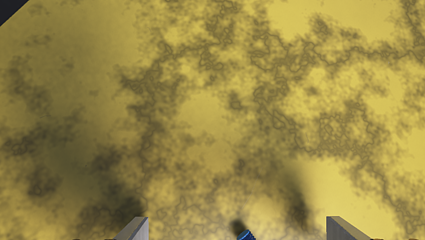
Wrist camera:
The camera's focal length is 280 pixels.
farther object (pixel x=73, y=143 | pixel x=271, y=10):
pixel x=271, y=10
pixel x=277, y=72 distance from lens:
0.205 metres
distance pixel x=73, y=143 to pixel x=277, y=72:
0.147 metres
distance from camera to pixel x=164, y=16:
0.206 metres
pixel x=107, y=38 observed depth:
0.197 metres
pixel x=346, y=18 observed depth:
0.223 metres
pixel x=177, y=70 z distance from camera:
0.197 metres
